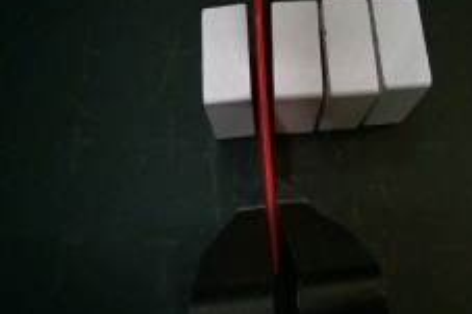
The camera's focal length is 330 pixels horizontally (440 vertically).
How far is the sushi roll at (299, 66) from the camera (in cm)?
13.8
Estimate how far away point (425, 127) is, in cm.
17.1
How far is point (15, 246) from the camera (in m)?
0.159
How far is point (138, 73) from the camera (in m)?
0.180
